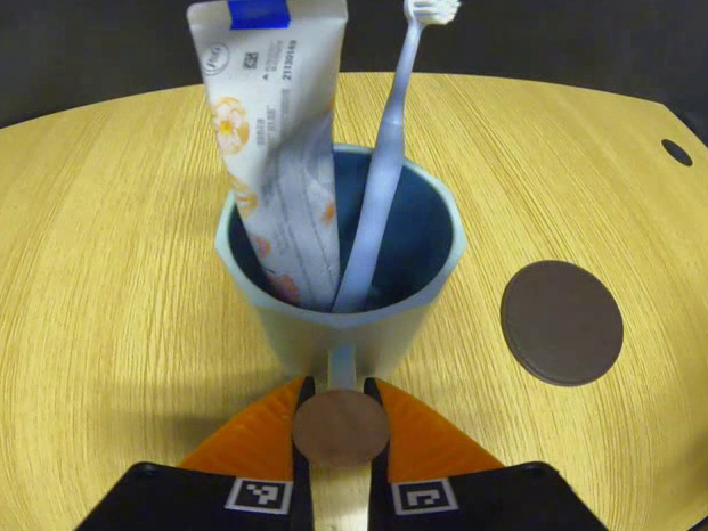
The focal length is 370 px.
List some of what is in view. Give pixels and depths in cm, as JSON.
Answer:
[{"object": "pale wood-grain table", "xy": [65, 291], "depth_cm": 21.8}]

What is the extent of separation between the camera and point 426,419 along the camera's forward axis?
107 millimetres

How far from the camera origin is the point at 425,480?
2.95 inches

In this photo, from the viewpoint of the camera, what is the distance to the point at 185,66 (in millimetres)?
320

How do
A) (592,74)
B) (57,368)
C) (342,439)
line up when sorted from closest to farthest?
(342,439) → (57,368) → (592,74)

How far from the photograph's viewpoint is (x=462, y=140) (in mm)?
327

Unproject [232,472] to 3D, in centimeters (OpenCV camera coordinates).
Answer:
(-3.0, 6.1, 7.5)

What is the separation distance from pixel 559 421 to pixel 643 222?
0.813 feet

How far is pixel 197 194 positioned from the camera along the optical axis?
27.4 cm

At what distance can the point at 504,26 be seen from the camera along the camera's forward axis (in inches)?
12.03

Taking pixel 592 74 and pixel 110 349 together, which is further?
pixel 592 74

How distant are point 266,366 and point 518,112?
39.8cm

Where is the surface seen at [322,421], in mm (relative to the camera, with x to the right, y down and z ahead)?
(-9, 52, 98)

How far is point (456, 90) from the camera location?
1.212 feet

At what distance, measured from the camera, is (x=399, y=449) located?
9.1cm

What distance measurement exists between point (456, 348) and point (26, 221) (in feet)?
1.313

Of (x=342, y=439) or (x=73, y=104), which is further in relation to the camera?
(x=73, y=104)

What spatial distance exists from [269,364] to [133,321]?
0.330ft
